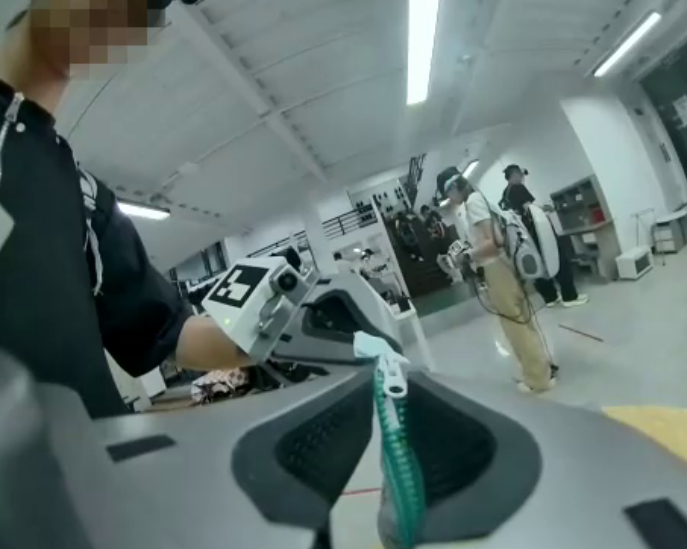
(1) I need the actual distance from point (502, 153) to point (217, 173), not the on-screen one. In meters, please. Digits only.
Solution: 4.73
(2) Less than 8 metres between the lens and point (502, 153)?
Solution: Yes
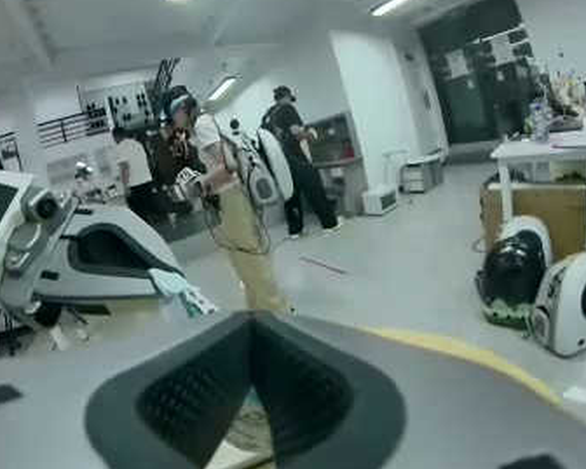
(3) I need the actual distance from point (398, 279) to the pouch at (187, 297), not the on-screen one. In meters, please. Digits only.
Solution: 1.99
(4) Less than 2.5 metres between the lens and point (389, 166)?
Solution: No
